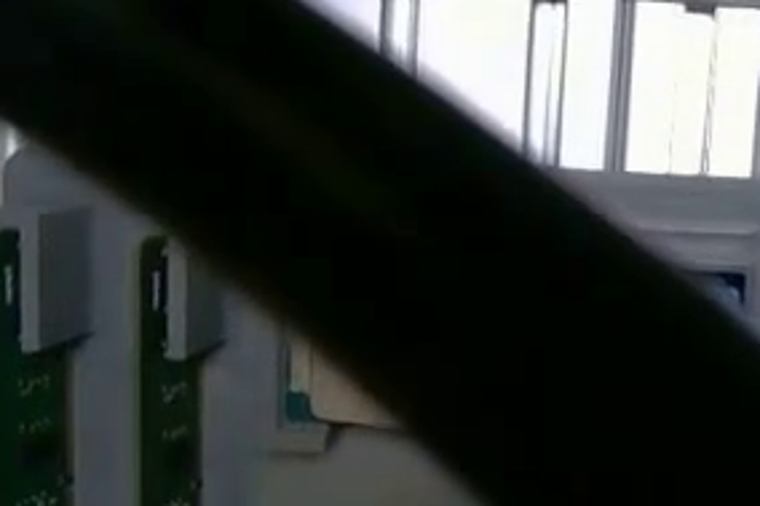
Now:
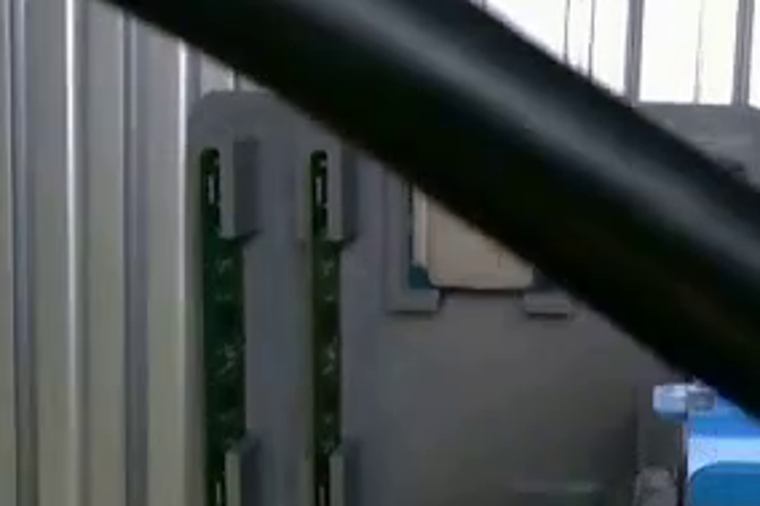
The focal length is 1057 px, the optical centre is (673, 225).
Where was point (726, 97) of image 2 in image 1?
[744, 169]
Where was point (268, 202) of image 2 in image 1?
[105, 296]
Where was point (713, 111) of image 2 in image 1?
[712, 186]
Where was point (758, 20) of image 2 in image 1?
out of view
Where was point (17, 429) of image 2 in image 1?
out of view
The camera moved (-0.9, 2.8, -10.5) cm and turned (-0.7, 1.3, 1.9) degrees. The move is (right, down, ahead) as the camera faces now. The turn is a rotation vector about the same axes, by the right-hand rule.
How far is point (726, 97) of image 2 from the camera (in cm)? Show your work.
Match in image 1: (744, 169)
Lens distortion: small
Without the rotation = (744, 169) rotated by (0.7, -1.3, -1.9) degrees = (718, 154)
Shift in y = 154 - 97 = 57 px
Pixels from centre = 154 - 225 = -71 px
Depth = (focal length * move down - pixels from centre * move ahead) / shift = (1057 * 2.8 - (-71) * (-10.5)) / 57 = (2959.6 - 745.5) / 57 = 2214.1 / 57 = 38.8 cm
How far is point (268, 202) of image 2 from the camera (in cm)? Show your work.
Match in image 1: (105, 296)
Lens distortion: small
Without the rotation = (105, 296) rotated by (0.7, -1.3, -1.9) degrees = (77, 303)
Shift in x = 77 - 268 = -191 px
Pixels from centre = 77 - 673 = -596 px
Depth = (focal length * move right - pixels from centre * move ahead) / shift = (1057 * (-0.9) - (-596) * (-10.5)) / (-191) = (-951.3 - 6258) / (-191) = -7209.3 / (-191) = 37.7 cm
